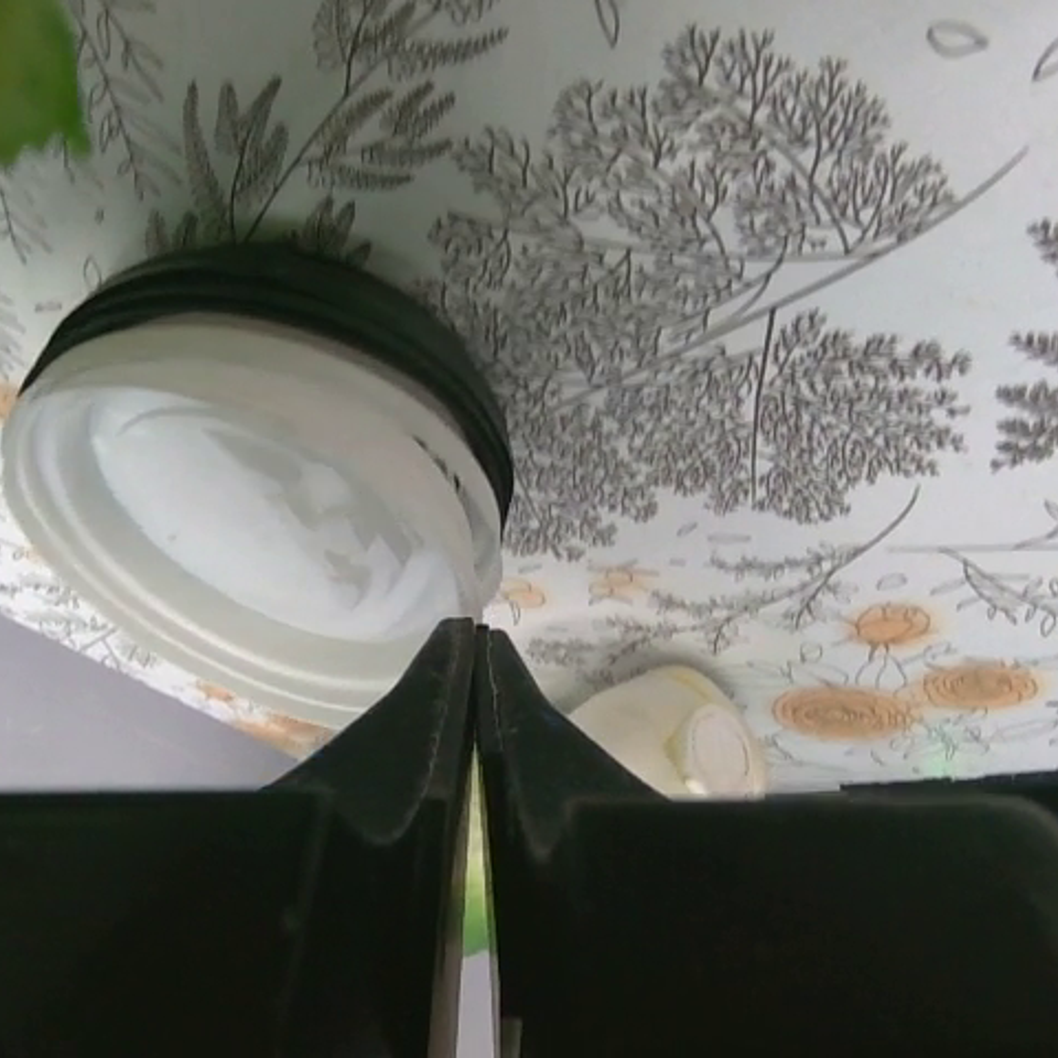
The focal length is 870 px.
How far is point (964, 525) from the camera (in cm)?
17.6
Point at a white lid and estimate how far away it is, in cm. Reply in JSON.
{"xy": [247, 490], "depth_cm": 15.8}
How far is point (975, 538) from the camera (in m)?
0.179
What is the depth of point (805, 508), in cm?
18.2
